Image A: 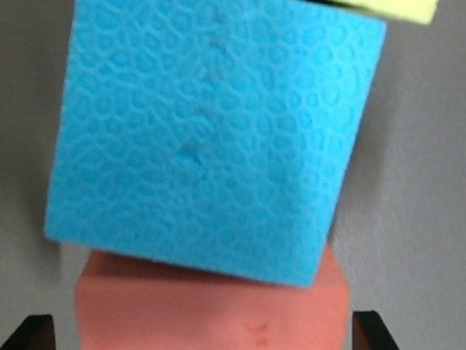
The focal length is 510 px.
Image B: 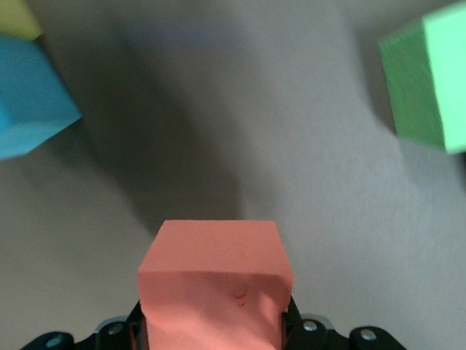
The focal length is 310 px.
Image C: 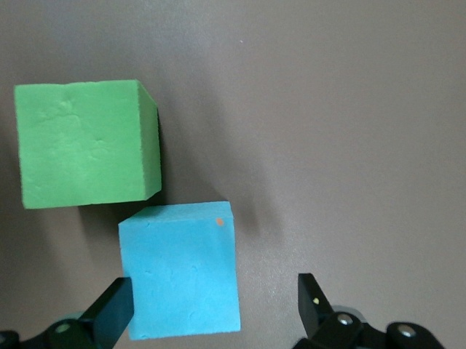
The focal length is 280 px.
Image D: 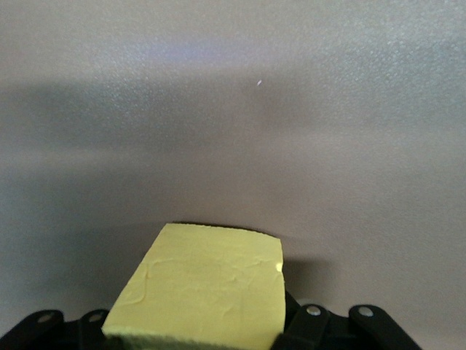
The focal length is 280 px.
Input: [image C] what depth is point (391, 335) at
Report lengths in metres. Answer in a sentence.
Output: Point (391, 335) has a depth from the camera of 0.095 m.
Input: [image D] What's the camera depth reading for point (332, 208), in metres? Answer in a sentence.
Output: Relative to the camera, point (332, 208) sits at a depth of 0.135 m.
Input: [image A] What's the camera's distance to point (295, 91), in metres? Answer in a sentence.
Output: Relative to the camera, point (295, 91) sits at a depth of 0.096 m.
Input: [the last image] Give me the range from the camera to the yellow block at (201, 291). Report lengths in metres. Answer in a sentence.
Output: Along the camera's viewing axis, the yellow block at (201, 291) is 0.107 m out.
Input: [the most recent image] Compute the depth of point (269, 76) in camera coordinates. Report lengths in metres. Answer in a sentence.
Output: The camera depth at point (269, 76) is 0.120 m.
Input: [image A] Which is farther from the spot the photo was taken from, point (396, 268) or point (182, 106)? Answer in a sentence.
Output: Of point (396, 268) and point (182, 106), the one sitting further away is point (396, 268).
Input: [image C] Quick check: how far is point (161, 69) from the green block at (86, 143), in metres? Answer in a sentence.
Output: In the real scene, point (161, 69) and the green block at (86, 143) are separated by 0.084 m, point to point.
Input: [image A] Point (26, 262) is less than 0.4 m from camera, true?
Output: Yes
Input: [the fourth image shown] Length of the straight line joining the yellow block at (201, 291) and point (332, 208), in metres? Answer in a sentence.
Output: Measured in 3D, the distance from the yellow block at (201, 291) to point (332, 208) is 0.072 m.
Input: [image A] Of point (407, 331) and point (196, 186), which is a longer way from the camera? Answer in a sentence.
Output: Comparing how far point (407, 331) and point (196, 186) are from the camera, the farther is point (407, 331).
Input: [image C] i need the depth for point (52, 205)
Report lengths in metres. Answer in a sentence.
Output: Point (52, 205) sits 0.138 m from the camera.
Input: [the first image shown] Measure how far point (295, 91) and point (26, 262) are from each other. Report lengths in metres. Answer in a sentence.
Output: A string stretched from point (295, 91) to point (26, 262) would measure 0.123 m.
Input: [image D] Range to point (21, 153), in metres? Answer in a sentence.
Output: The camera is separated from point (21, 153) by 0.147 m.
